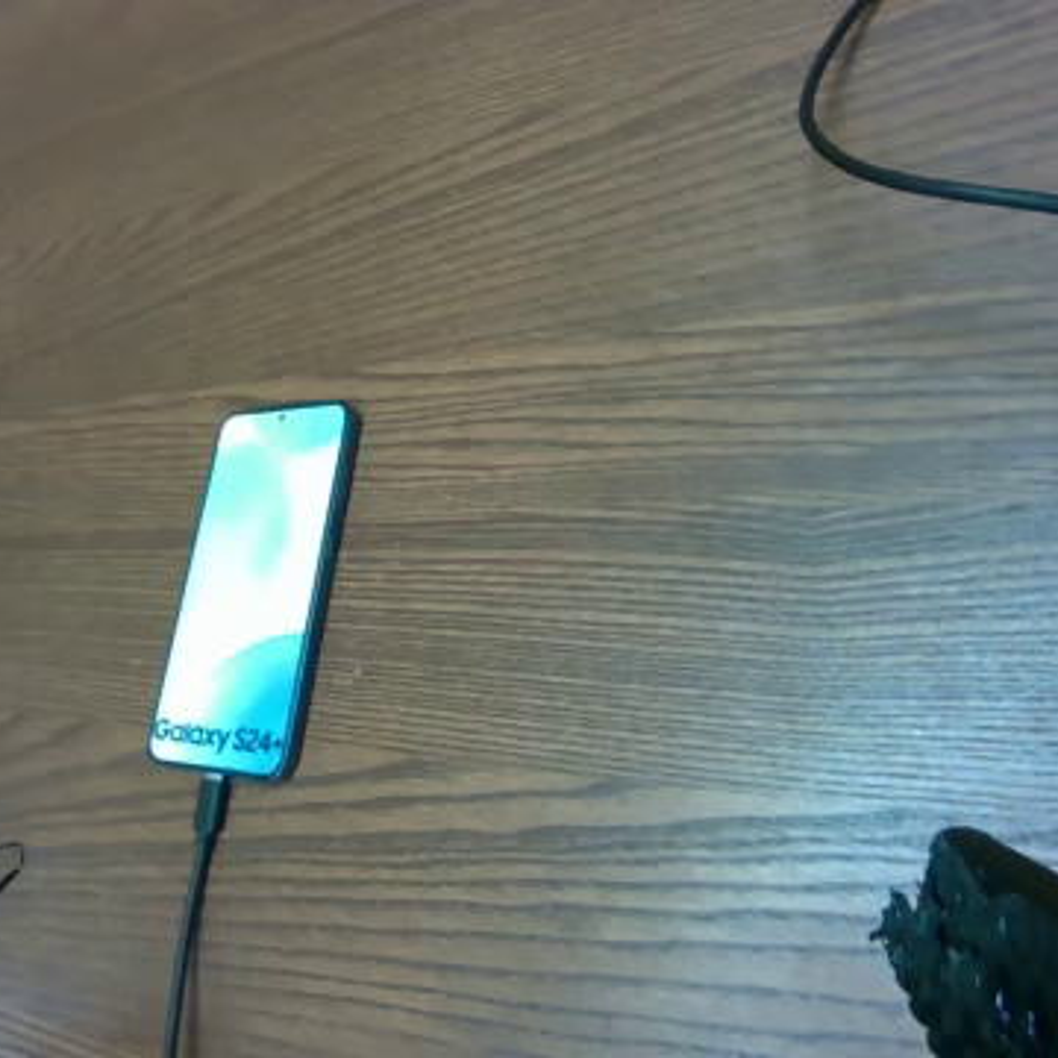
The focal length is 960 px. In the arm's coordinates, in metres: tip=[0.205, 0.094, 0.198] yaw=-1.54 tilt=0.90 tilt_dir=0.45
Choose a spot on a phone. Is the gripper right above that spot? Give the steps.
Phone: at (265, 553)
Spot straight below the gripper: (804, 887)
Gap right in the image ~ -0.201 m
Gap up in the image ~ 0.130 m
Image right, in the arm's axes = (cos(yaw), sin(yaw)) = (cos(-1.54), sin(-1.54)) = (0.031, -1.000)
Image up, in the arm's axes = (-sin(yaw), cos(yaw)) = (1.000, 0.031)
Move = gap right * image right + gap up * image up = -0.201 * (0.031, -1.000) + 0.130 * (1.000, 0.031) = (0.124, 0.205) m
Target = tip + move = (0.205, 0.094) + (0.124, 0.205) = (0.329, 0.299) m
Distance to move = sqrt(0.124**2 + 0.205**2) = 0.240 m
Lined up (within 0.02 m)? 0.240 >= 0.02, so no
